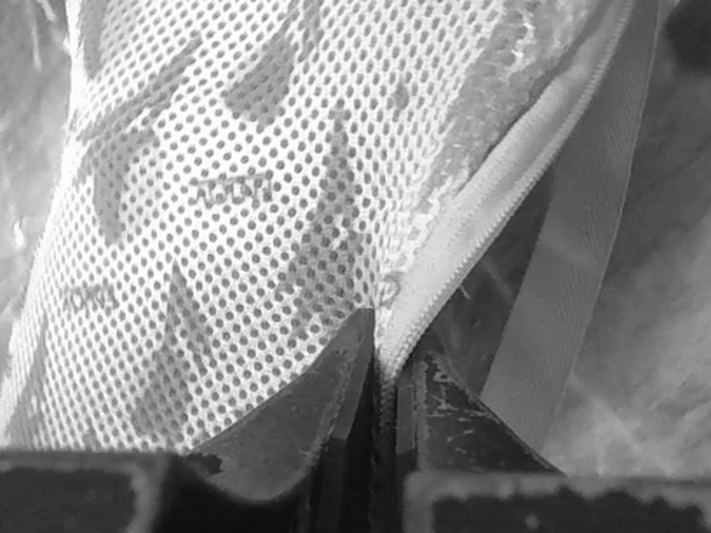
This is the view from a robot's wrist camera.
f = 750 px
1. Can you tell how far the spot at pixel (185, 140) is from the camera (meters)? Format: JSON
{"value_m": 0.177}
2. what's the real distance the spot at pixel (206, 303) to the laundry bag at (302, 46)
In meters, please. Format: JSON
{"value_m": 0.061}
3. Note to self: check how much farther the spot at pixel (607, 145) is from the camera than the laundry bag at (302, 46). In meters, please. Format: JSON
{"value_m": 0.032}
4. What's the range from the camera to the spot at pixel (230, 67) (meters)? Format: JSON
{"value_m": 0.174}
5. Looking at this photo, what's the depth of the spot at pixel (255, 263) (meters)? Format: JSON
{"value_m": 0.166}
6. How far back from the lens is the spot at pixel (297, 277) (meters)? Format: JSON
{"value_m": 0.161}
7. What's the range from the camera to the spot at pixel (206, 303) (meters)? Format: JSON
{"value_m": 0.172}
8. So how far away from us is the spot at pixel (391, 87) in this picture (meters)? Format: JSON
{"value_m": 0.147}
